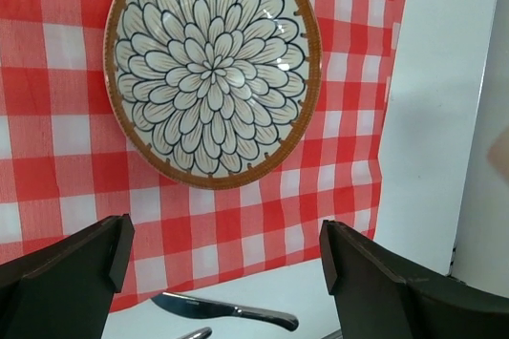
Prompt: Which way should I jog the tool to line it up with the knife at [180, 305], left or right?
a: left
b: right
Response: a

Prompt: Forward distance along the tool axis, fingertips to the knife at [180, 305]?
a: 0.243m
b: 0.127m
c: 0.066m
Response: c

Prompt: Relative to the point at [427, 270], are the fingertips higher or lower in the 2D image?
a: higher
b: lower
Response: a

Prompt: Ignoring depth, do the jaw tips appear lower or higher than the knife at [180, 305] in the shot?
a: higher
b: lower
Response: a

